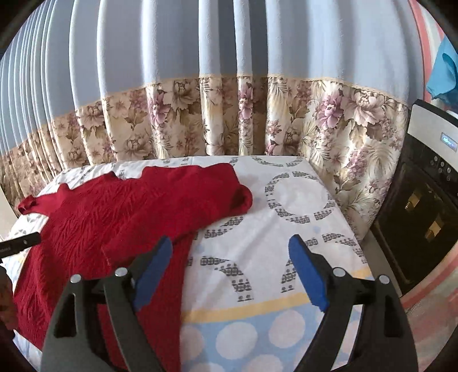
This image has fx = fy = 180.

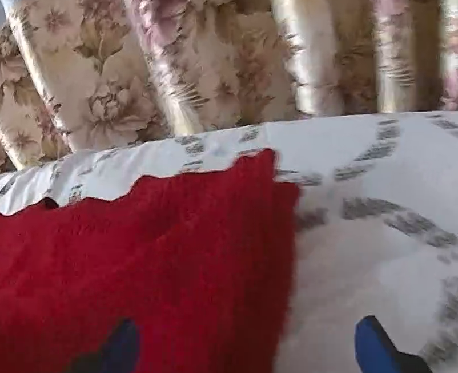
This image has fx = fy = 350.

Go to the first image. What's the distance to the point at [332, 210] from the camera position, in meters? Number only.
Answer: 0.312
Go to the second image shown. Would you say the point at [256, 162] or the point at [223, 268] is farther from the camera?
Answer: point at [256, 162]
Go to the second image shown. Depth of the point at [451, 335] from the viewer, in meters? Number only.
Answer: 0.156
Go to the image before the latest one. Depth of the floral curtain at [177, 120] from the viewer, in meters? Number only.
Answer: 0.600
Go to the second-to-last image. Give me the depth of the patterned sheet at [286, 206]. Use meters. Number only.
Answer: 0.334
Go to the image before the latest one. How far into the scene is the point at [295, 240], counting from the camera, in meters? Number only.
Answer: 0.105
